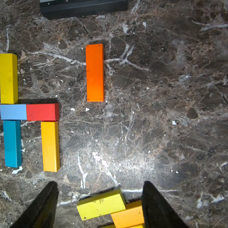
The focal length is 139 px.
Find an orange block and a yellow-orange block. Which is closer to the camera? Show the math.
Orange block: pixel (94, 72), depth ~ 23.4 cm
Yellow-orange block: pixel (50, 146), depth ~ 26.2 cm
Depths: 23.4 < 26.2
Answer: orange block
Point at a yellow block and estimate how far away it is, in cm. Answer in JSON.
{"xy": [7, 78], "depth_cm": 26.9}
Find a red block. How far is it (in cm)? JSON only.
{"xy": [42, 111], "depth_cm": 25.9}
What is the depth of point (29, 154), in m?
0.291
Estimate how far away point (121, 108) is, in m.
0.244
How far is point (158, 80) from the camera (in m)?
0.228
